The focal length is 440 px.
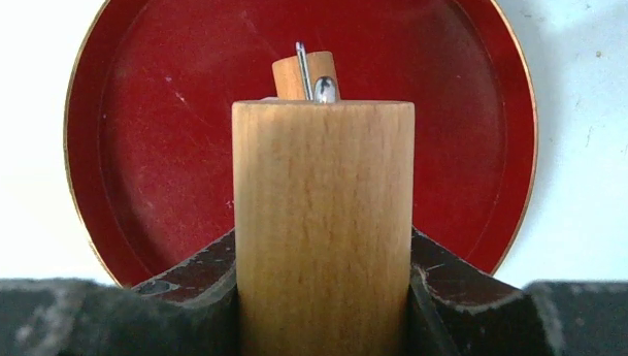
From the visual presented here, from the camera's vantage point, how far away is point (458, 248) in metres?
0.314

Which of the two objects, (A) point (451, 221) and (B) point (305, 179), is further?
(A) point (451, 221)

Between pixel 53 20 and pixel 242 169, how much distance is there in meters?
0.295

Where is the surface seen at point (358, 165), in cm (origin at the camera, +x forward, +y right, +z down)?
(7.9, 0.8, -0.2)

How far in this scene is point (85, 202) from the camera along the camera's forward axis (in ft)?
0.971

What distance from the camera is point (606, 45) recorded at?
296 mm

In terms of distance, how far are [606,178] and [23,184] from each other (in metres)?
0.413

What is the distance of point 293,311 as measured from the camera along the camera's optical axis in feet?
0.234

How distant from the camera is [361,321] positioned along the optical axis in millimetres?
65

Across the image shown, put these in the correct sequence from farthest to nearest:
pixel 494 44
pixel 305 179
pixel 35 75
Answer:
pixel 35 75, pixel 494 44, pixel 305 179

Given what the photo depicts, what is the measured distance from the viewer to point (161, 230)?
1.034 feet

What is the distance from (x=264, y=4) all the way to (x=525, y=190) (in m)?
0.213

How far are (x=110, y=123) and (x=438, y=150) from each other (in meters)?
0.227

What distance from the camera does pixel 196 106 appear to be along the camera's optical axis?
30.4 cm

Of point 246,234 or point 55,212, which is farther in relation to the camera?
point 55,212

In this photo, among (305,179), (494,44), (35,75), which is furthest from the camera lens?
(35,75)

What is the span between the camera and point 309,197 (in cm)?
7.8

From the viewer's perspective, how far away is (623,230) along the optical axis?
31.1 centimetres

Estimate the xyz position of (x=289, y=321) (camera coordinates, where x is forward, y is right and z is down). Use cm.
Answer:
(6.3, -0.3, 2.0)

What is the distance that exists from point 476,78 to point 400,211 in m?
0.245

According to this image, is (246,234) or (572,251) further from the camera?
(572,251)

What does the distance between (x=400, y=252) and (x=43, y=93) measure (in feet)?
1.021

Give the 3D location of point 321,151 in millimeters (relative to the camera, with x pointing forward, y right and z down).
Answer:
(77, 1, -5)
